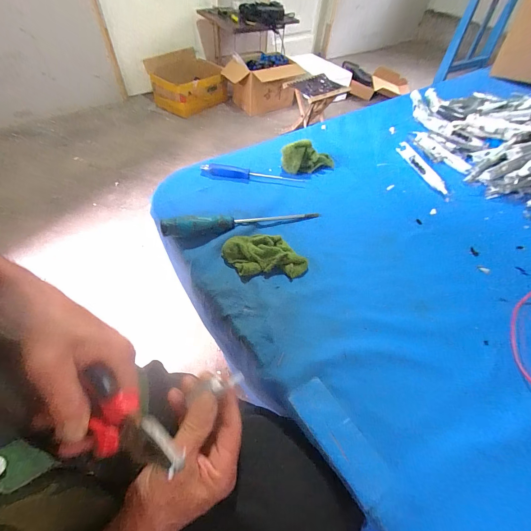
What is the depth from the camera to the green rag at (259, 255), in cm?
40.3
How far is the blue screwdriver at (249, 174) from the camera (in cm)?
52.0
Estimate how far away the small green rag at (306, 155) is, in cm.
53.7
